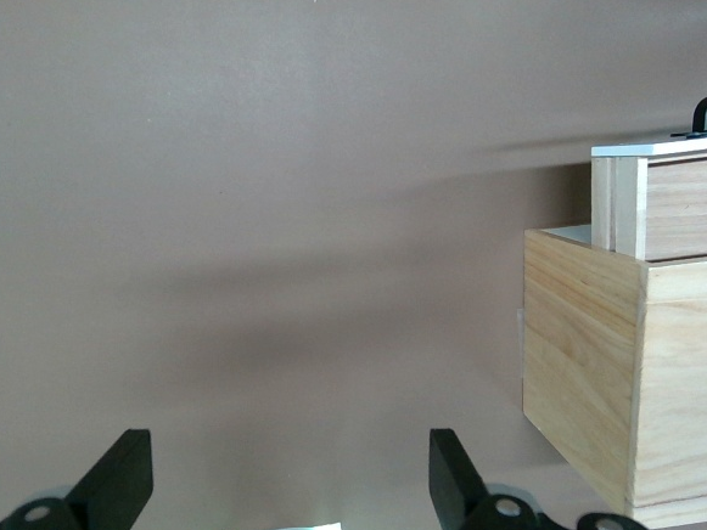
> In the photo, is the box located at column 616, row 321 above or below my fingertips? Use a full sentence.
The box located at column 616, row 321 appears above the fingertips in the photo.
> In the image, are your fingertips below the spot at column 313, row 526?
No.
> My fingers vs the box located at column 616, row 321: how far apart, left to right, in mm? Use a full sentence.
The left/right gap between the gripper fingers and the box located at column 616, row 321 measures 283 mm to the right.
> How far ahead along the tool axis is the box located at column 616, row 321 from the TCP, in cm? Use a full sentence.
In the pointing direction, the distance still to close between the jaws and the box located at column 616, row 321 is 26.9 cm.
